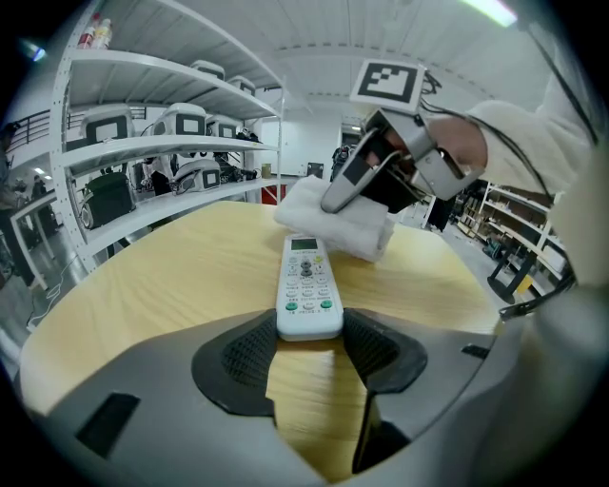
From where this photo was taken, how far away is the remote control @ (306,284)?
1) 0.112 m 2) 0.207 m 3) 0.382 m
1)
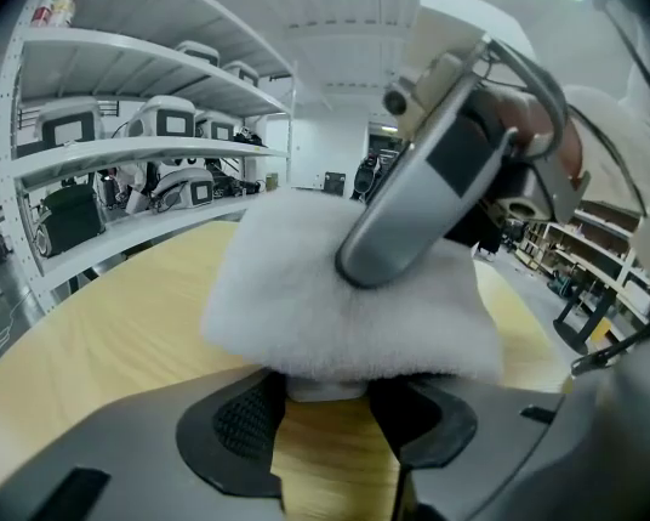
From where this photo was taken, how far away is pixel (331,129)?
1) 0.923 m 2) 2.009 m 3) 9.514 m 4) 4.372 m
4)
